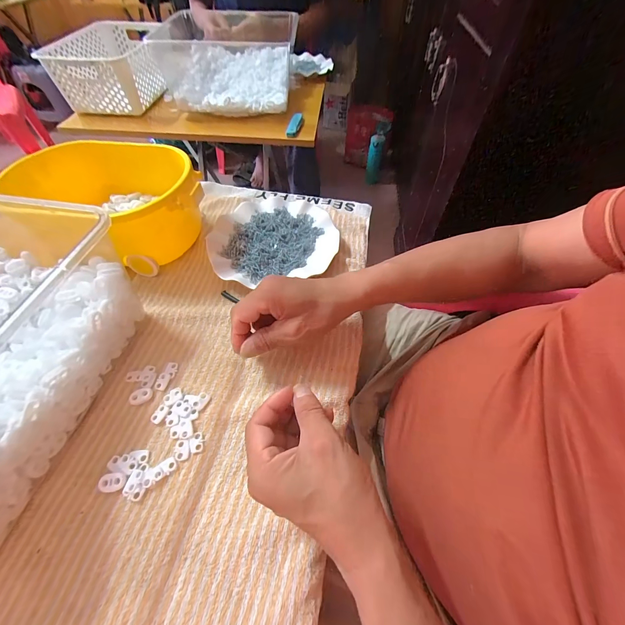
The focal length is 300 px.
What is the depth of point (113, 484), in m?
0.262
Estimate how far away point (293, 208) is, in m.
0.423
